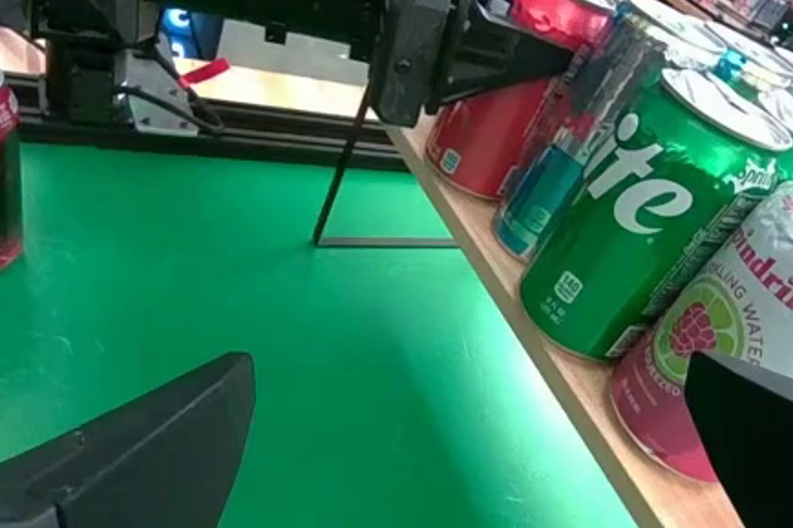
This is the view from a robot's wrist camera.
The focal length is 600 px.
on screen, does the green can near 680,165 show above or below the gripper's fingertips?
above
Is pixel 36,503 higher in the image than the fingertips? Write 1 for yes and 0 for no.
0
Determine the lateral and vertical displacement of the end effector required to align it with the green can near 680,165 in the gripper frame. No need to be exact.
right: 8 cm / up: 2 cm
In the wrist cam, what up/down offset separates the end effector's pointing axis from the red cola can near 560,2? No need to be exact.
up: 8 cm
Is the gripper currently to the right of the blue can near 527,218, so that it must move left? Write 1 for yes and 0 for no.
0
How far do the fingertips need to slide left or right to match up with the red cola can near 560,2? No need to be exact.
right: 5 cm
